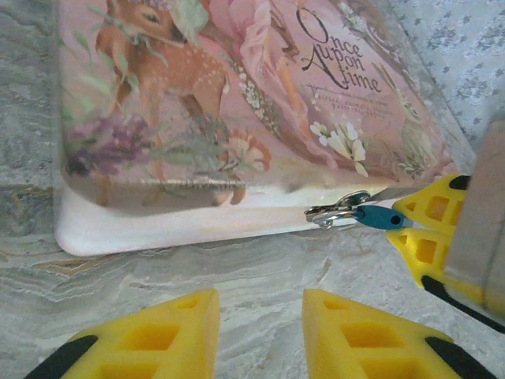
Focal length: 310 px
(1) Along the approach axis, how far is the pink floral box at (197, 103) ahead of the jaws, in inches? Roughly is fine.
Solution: 2 inches
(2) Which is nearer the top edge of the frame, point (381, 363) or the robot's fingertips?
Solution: the robot's fingertips
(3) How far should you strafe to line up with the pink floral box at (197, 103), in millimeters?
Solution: 23 millimeters left
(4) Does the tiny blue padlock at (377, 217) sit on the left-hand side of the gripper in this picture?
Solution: no
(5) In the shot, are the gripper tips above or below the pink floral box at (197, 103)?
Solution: below
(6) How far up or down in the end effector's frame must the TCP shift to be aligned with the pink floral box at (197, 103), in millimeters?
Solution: 51 millimeters up
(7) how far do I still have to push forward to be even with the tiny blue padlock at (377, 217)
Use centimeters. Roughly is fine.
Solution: 7 centimeters
